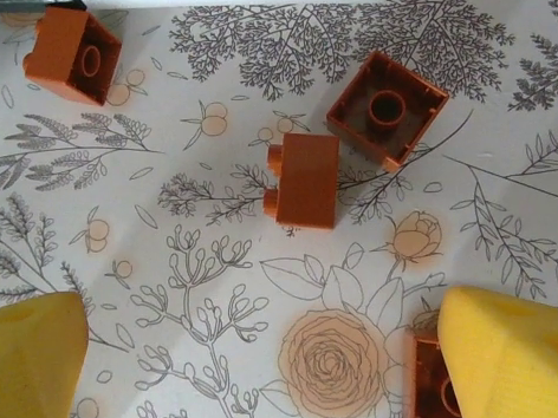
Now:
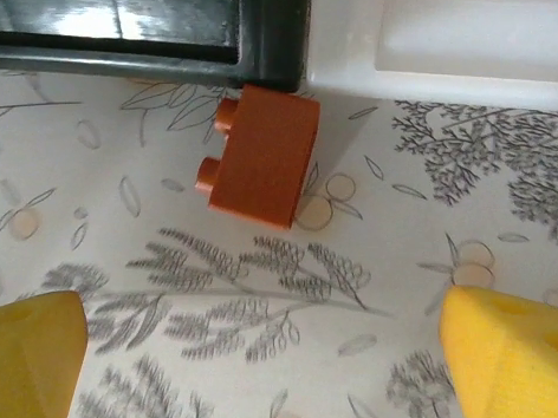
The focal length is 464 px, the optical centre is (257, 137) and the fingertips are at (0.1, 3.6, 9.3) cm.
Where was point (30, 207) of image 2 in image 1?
out of view
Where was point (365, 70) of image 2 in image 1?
out of view
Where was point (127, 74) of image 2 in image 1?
out of view
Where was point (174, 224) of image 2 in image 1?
[34, 111]
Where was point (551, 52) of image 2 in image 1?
out of view
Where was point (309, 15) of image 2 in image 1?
out of view
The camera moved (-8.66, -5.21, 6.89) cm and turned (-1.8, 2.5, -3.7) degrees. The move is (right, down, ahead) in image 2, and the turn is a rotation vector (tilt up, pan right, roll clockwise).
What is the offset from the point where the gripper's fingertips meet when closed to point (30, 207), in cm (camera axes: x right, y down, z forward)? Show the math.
In image 1: out of view, so can't triangulate
Depth by eye ≈ 14.5 cm
Right of the camera = (x − centre x) × depth / focal length = (30 − 257) × 14.5 / 464 = -7.1 cm
Down from the camera = (y − centre y) × depth / focal length = (207 − 137) × 14.5 / 464 = 2.2 cm
Offset = (right, down, depth) − fingertips = (-7.1, 2.2, 14.5) − (0.1, 3.6, 9.3) = (-7.2, -1.4, 5.2) cm
Between the fingers? no
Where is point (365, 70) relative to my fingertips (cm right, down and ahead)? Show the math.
In image 1: out of view, so can't triangulate
Depth by eye ≈ 10.6 cm
Right of the camera = (x − centre x) × depth / focal length = (365 − 257) × 10.6 / 464 = 2.5 cm
Down from the camera = (y − centre y) × depth / focal length = (70 − 137) × 10.6 / 464 = -1.5 cm
Offset = (right, down, depth) − fingertips = (2.5, -1.5, 10.6) − (0.1, 3.6, 9.3) = (2.4, -5.1, 1.3) cm
Between the fingers? no
